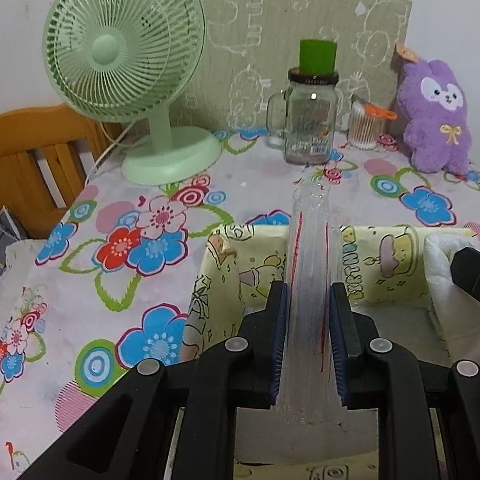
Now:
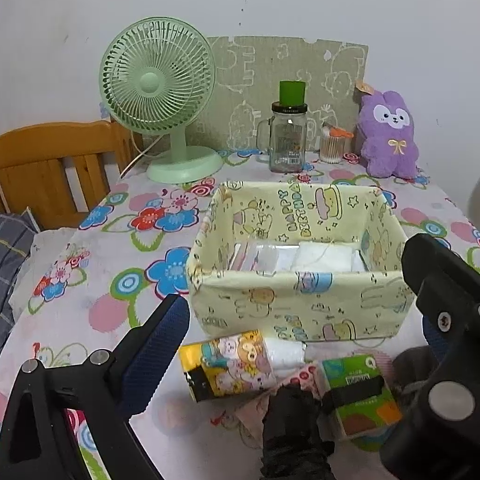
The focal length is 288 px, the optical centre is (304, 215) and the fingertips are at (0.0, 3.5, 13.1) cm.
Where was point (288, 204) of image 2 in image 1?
[335, 260]
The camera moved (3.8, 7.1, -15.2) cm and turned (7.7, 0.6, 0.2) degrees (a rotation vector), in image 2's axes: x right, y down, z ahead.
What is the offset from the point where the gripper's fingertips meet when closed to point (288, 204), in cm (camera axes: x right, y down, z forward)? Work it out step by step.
Match in image 1: (335, 260)
Lens distortion: small
Without the rotation = (335, 260) rotated by (-7.7, -0.6, -0.2) degrees = (333, 301)
Shift in y = 301 - 204 = 97 px
Pixels from centre = 301 - 215 = 86 px
Depth = (focal length * move down - pixels from centre * move ahead) / shift = (288 * 7.1 - 86 * (-15.2)) / 97 = (2044.8 - (-1307.2)) / 97 = 3352 / 97 = 34.6 cm
Right of the camera = (x - centre x) * depth / focal length = (288 - 304) * 34.6 / 288 = -1.9 cm
Down from the camera = (y - centre y) * depth / focal length = (204 - 215) * 34.6 / 288 = -1.3 cm
From the fingertips = (right, down, depth) - fingertips = (-1.9, -1.3, 34.6) - (0.0, 3.5, 13.1) = (-1.9, -4.8, 21.5) cm
Between the fingers? no
